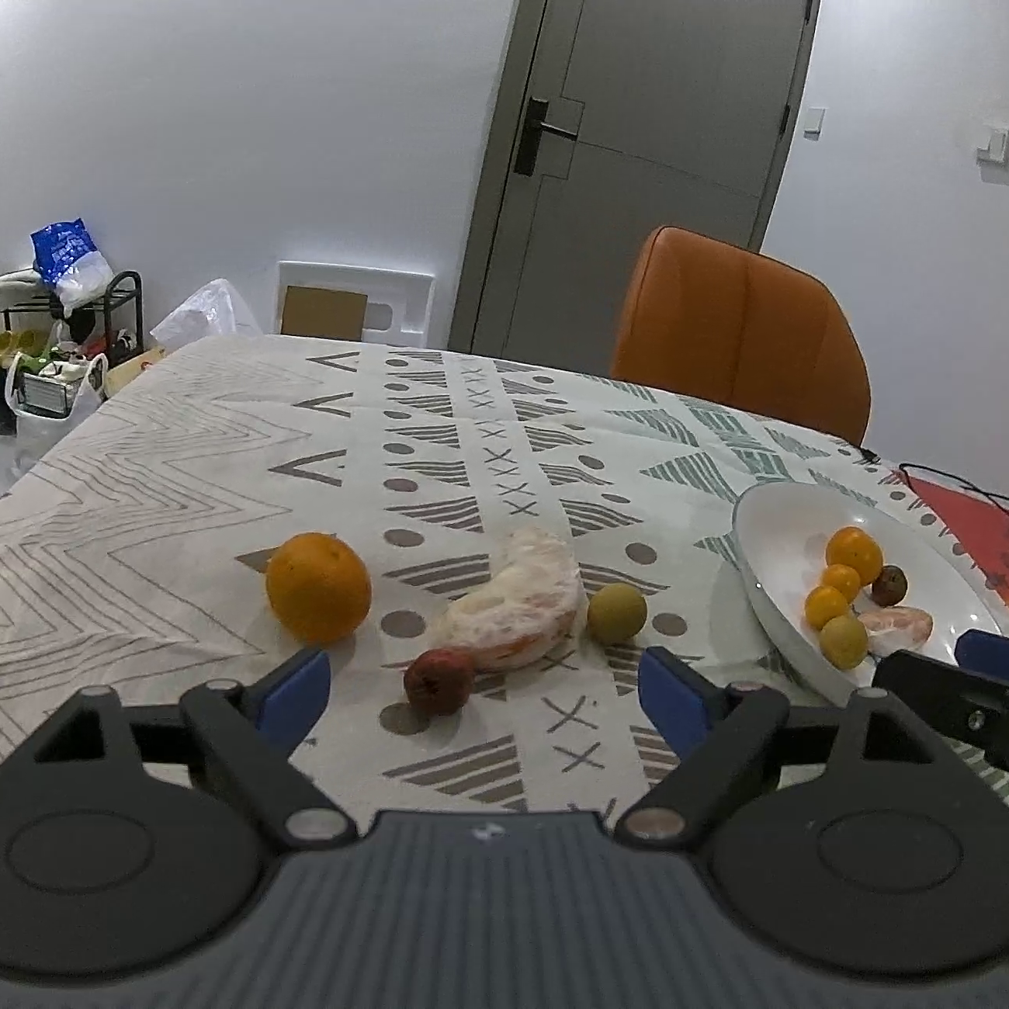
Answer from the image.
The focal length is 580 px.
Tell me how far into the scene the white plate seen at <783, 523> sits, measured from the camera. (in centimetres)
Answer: ~31.9 cm
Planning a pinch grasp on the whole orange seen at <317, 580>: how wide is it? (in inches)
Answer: ~1.5 in
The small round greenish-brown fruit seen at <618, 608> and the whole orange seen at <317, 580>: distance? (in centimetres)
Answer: ~12.5 cm
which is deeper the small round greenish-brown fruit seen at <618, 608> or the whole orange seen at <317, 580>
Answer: the small round greenish-brown fruit
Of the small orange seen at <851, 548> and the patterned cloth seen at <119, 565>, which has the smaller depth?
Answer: the patterned cloth
